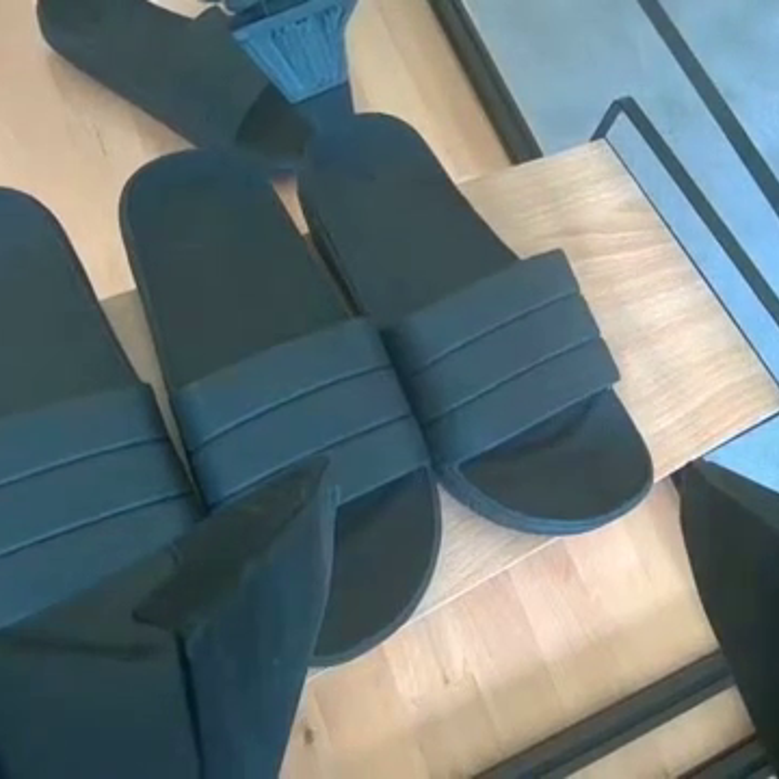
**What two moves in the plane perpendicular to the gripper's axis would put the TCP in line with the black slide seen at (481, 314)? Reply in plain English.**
Go 0.1 inches right and 0.9 inches down.

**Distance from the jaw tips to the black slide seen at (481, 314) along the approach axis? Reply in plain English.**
About 7.8 inches.

